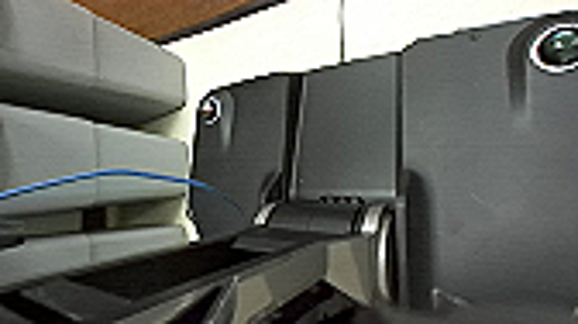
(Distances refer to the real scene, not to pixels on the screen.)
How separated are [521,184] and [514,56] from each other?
15.7 centimetres

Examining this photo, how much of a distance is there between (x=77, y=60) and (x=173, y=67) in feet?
1.054

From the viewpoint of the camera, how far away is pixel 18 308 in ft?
0.561

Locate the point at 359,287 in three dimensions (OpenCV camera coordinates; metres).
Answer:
(0.078, 0.138, 0.342)

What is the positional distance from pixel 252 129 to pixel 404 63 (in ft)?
0.903

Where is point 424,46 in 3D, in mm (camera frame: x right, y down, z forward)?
(193, -163, 439)

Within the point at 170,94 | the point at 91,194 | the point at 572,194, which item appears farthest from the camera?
the point at 170,94

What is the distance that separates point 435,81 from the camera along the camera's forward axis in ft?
1.396

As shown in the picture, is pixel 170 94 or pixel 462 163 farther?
pixel 170 94

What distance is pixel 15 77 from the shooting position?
725mm

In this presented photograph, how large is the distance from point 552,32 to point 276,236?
15.36 inches

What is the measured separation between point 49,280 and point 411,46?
479 mm

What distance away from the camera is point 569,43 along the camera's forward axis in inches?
13.66

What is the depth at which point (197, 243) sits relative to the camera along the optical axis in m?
0.305

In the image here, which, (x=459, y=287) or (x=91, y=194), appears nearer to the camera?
(x=459, y=287)

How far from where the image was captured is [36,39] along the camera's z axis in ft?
2.416

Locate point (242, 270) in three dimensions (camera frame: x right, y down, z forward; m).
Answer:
(-0.031, 0.074, 0.212)

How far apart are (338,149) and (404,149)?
0.114 metres

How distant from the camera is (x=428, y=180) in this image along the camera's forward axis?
0.407m

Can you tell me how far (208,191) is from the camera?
595mm

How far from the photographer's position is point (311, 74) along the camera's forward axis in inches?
22.64

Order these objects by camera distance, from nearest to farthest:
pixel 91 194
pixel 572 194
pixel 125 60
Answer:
pixel 572 194 → pixel 91 194 → pixel 125 60

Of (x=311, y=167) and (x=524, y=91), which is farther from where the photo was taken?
(x=311, y=167)
